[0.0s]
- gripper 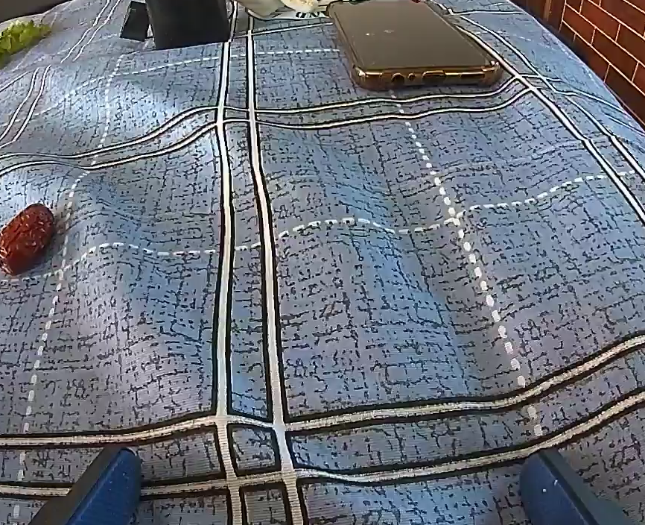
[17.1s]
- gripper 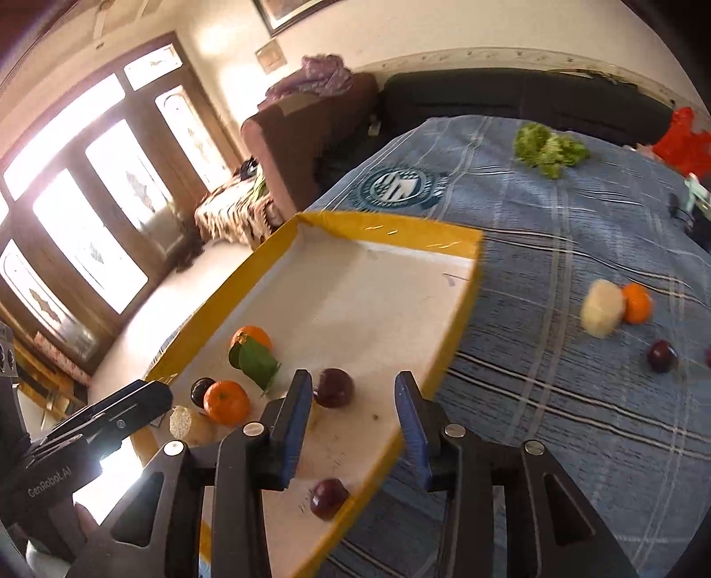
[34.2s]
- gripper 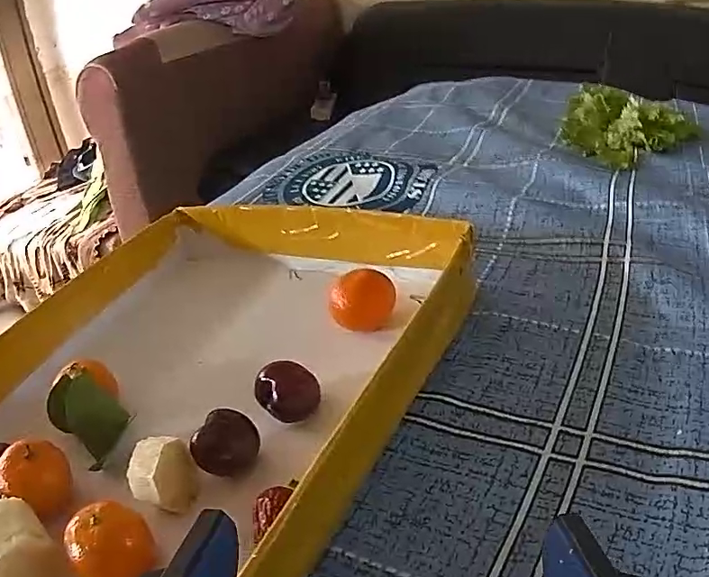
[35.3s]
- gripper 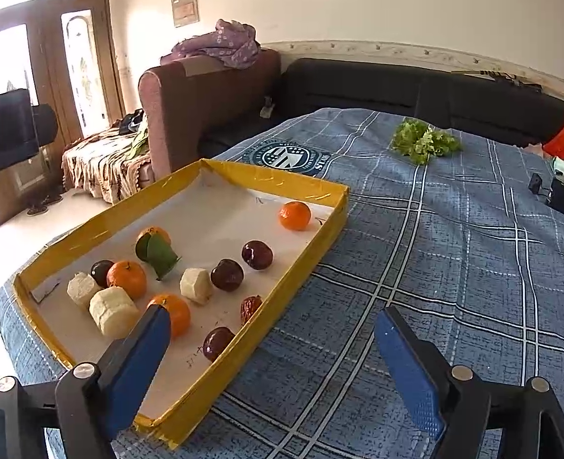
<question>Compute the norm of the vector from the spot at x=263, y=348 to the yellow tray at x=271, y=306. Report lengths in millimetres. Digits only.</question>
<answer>36</answer>
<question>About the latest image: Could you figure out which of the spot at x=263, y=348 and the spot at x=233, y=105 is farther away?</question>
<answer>spot at x=233, y=105</answer>
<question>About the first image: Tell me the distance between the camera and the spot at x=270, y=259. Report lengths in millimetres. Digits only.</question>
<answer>148</answer>
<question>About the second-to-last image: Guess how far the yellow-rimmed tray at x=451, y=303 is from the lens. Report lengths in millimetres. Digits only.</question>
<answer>270</answer>
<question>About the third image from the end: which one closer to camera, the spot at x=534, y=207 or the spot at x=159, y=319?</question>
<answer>spot at x=534, y=207</answer>
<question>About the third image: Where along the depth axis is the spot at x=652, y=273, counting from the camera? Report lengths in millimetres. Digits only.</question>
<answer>290</answer>
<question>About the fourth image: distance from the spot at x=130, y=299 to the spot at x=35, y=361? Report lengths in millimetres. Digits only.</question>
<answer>113</answer>
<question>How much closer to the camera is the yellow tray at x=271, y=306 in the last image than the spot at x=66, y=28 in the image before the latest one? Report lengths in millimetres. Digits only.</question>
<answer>2382</answer>
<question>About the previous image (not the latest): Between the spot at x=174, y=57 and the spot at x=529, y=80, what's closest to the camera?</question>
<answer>spot at x=529, y=80</answer>
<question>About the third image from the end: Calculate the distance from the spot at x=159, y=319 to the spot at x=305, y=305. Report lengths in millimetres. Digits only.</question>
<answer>2366</answer>
